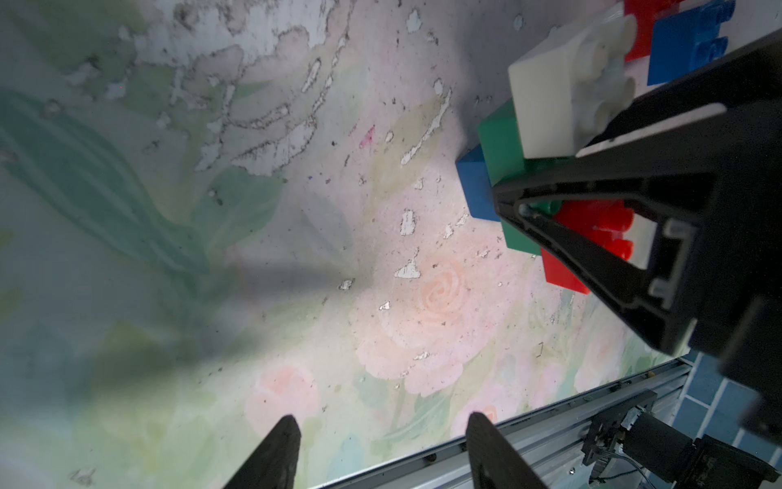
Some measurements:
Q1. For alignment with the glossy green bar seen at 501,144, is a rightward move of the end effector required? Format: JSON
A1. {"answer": true}

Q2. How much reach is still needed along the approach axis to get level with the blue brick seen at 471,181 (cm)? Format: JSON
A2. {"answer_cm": 8.0}

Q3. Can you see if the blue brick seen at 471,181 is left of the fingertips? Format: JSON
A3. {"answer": false}

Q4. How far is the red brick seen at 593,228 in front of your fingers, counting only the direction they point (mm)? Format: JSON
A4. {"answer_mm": 47}

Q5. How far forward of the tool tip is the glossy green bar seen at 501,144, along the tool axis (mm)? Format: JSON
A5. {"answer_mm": 62}

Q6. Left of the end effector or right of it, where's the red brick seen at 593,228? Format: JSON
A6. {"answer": "right"}

